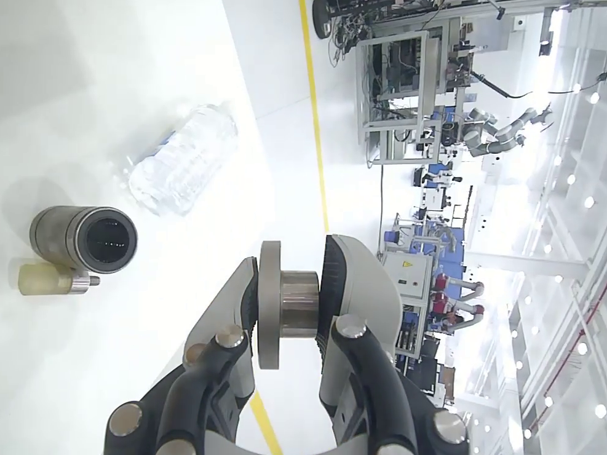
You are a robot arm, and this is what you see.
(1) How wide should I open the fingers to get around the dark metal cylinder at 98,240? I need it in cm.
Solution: About 4.6 cm
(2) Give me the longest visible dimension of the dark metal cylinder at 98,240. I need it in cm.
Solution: About 8.2 cm
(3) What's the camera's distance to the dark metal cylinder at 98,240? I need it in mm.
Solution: About 235 mm
